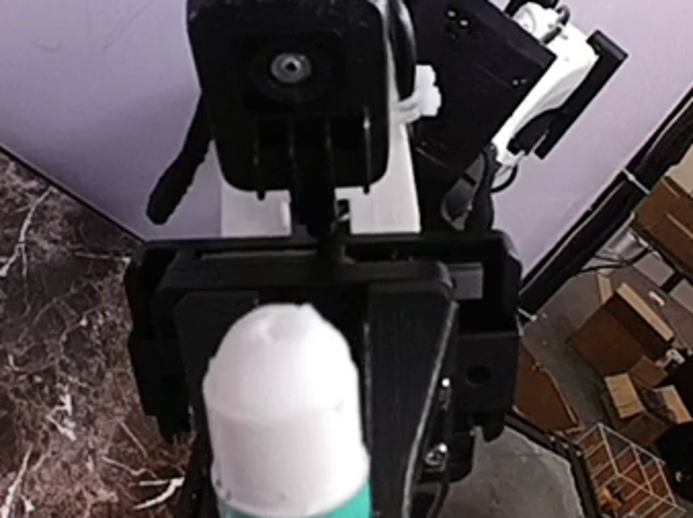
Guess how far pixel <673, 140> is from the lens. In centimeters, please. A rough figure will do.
72

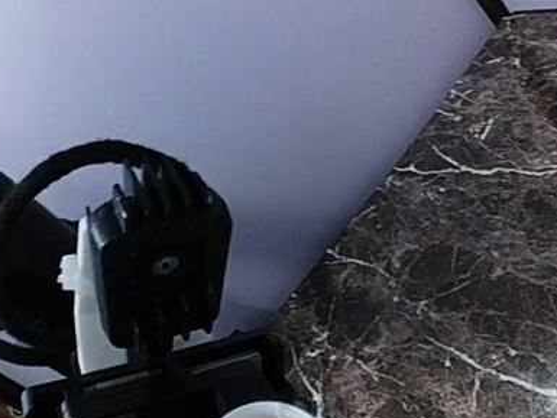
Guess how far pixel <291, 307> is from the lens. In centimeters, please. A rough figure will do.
72

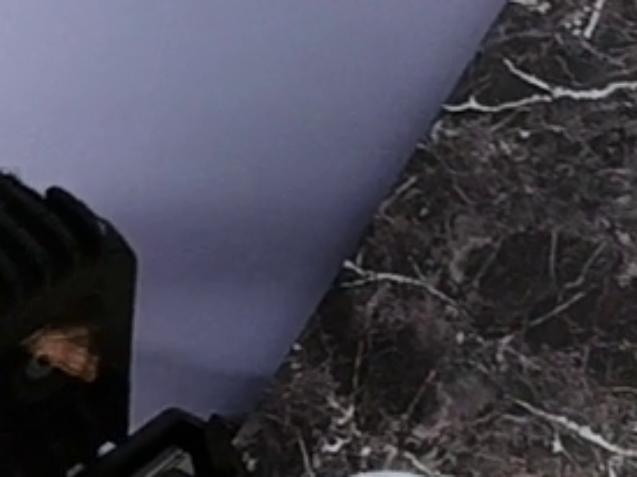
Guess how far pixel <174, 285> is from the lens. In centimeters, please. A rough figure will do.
68

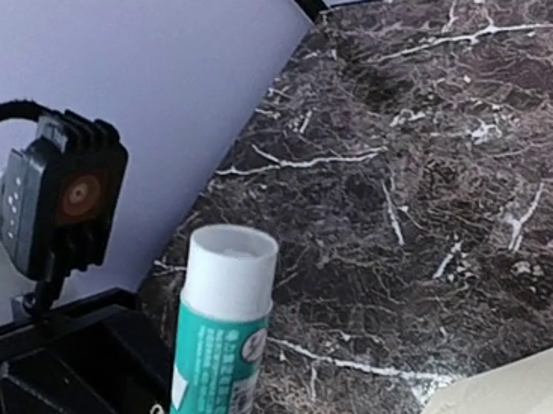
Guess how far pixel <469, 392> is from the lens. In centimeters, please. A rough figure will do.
33

